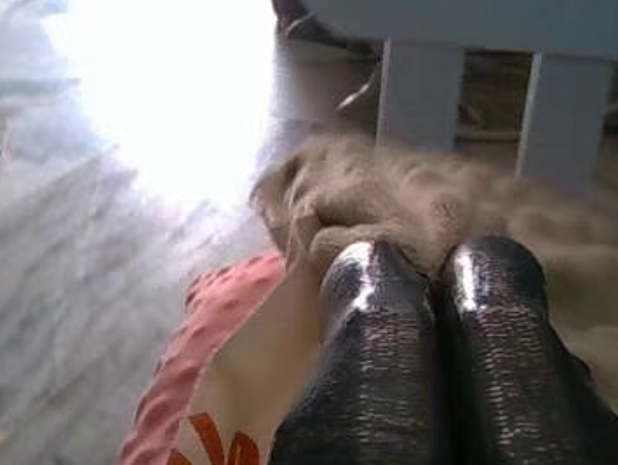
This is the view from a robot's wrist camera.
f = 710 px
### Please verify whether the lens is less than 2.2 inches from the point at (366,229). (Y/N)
N

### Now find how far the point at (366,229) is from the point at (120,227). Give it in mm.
about 973 millimeters

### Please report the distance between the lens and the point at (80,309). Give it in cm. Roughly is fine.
about 91 centimeters

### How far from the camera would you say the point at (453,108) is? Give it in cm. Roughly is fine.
about 42 centimeters

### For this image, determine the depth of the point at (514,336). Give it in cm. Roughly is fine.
about 7 centimeters

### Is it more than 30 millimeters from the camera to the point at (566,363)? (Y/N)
Y

